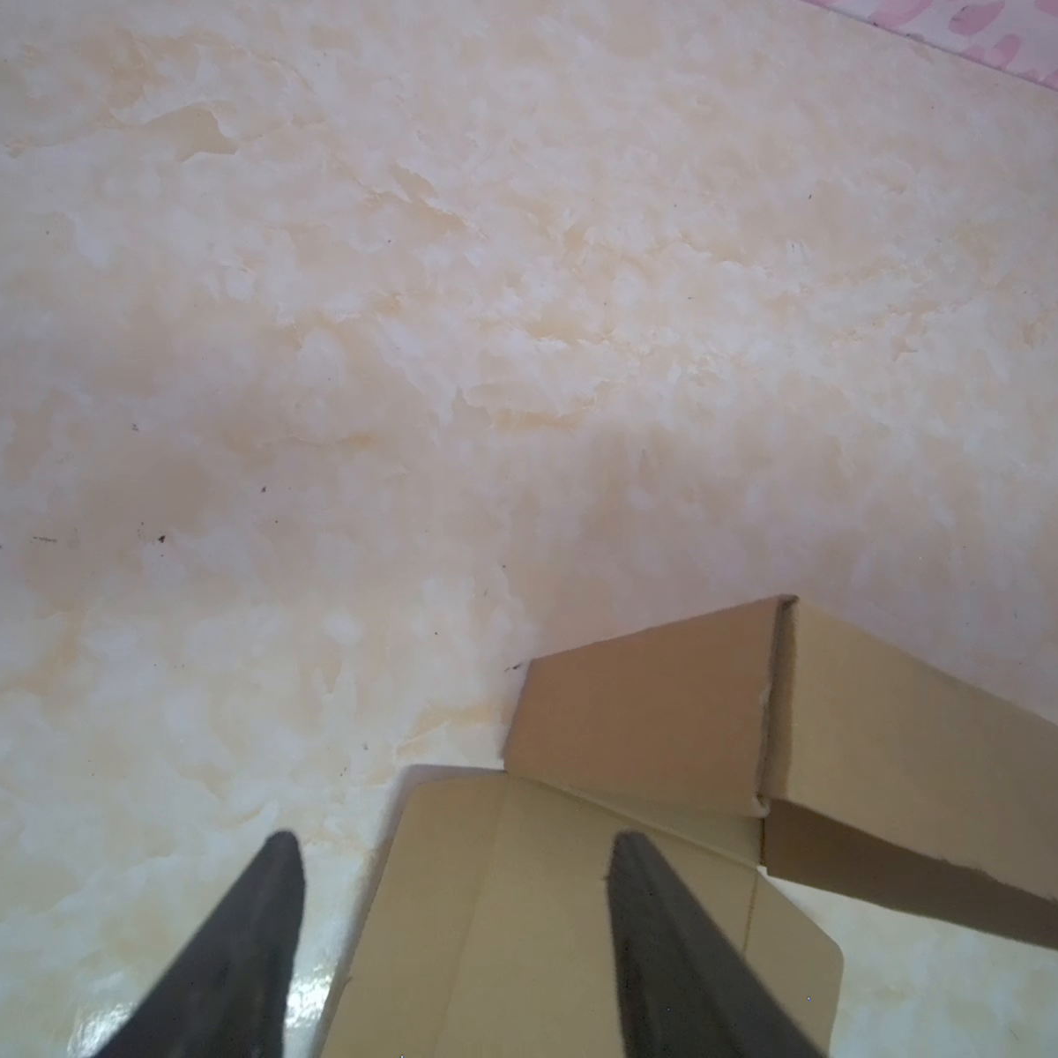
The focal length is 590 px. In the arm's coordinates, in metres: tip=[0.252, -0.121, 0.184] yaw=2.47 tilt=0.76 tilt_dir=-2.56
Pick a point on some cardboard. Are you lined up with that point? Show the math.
Cardboard: pixel (755, 725)
Spot straight below the gripper: (331, 756)
Error right in the picture ~ 0.087 m
Error up in the picture ~ 0.017 m
Picture right, in the arm's axes = (cos(yaw), sin(yaw)) = (cos(2.47), sin(2.47)) = (-0.783, 0.622)
Picture up, in the arm's axes = (-sin(yaw), cos(yaw)) = (-0.622, -0.783)
Move = error right * picture right + error up * picture up = 0.087 * (-0.783, 0.622) + 0.017 * (-0.622, -0.783) = (-0.079, 0.041) m
New position = tip + move = (0.252, -0.121) + (-0.079, 0.041) = (0.173, -0.080) m
Length of the move = sqrt((-0.079)**2 + 0.041**2) = 0.089 m
Lined up (within 0.02 m)? 0.089 >= 0.02, so no
